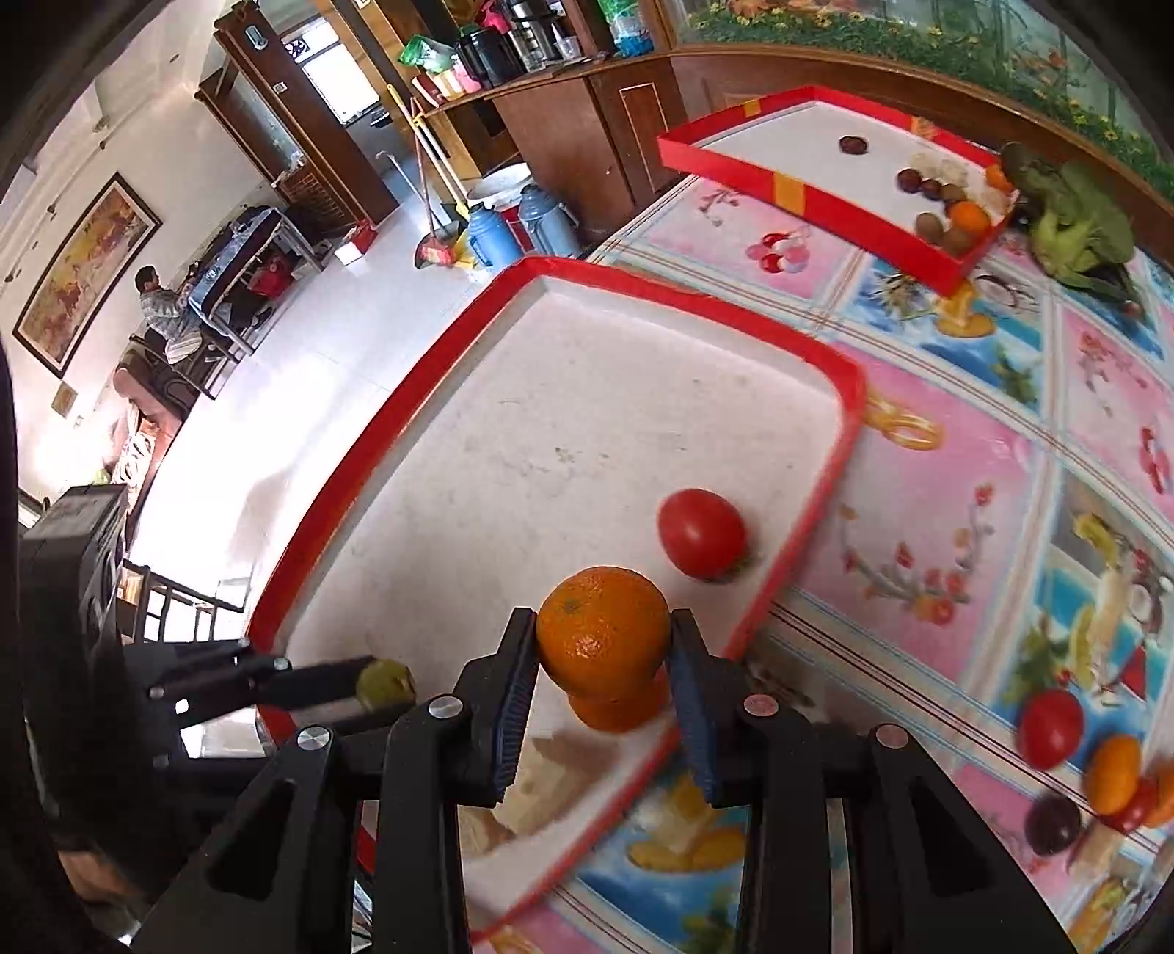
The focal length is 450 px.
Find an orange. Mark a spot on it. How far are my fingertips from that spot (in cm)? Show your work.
Where the fingertips would meet: pixel (602, 628), depth ≈ 12.9 cm
Orange: pixel (604, 640), depth ≈ 9.9 cm
Ahead = object depth - fingertip depth = 9.9 - 12.9 = -3.0 cm
Right of the fingertips ≈ 0.0 cm
Down from the fingertips ≈ -0.6 cm
Total distance = √(ahead² + right² + down²) = √((-3.0)² + 0.0² + (-0.6)²) = 3.1 cm
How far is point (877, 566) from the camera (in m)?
0.15
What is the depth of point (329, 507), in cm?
21.3
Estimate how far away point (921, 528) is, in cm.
15.3
